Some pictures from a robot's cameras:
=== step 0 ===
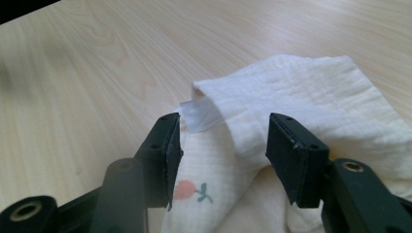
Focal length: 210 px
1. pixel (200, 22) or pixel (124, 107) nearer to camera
pixel (124, 107)
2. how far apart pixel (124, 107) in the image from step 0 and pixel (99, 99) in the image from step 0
approximately 4 centimeters
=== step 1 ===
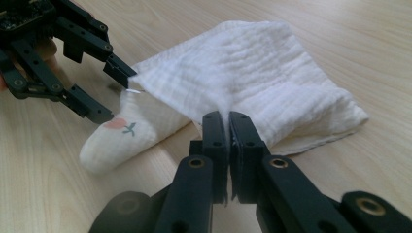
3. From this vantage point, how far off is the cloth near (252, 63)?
approximately 17 centimeters
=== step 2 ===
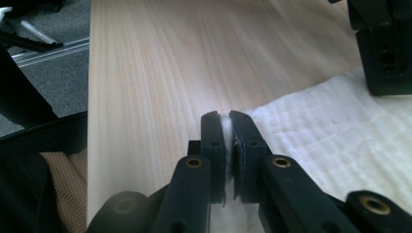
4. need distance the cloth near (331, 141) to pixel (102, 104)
approximately 14 centimeters
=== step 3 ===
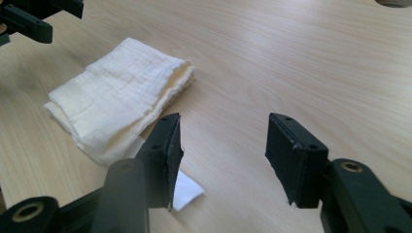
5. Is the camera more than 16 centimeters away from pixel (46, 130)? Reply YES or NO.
YES
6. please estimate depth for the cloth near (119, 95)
approximately 24 centimeters
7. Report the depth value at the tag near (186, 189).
approximately 18 centimeters
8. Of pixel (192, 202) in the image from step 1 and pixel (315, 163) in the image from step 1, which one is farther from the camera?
pixel (315, 163) in the image from step 1
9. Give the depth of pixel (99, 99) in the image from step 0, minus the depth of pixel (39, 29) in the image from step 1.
7 centimeters
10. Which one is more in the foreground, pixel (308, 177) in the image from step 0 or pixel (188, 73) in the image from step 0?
pixel (308, 177) in the image from step 0
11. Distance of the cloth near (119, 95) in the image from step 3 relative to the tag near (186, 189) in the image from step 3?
approximately 14 centimeters
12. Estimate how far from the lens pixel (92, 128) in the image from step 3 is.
approximately 21 centimeters
